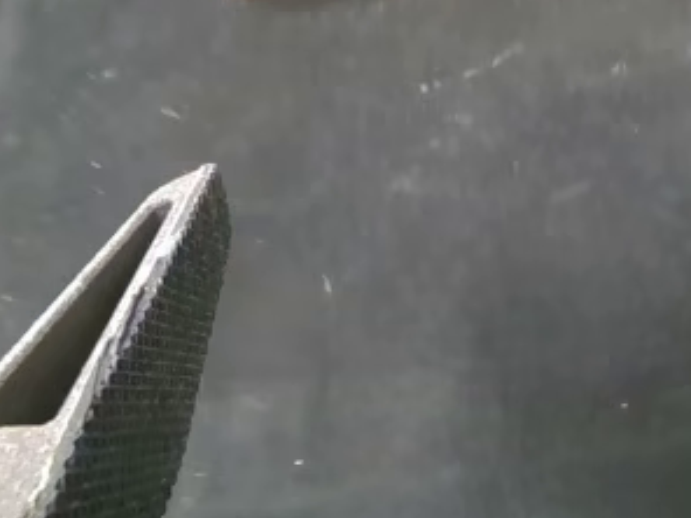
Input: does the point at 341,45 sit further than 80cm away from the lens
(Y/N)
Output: N
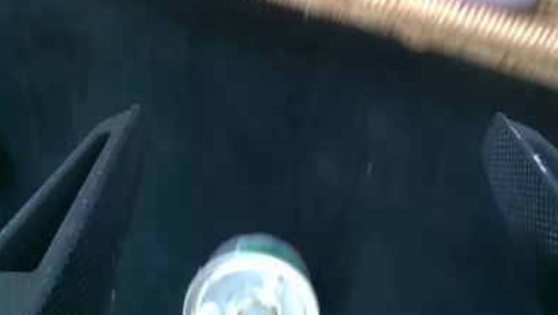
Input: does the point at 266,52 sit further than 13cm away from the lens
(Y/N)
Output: Y
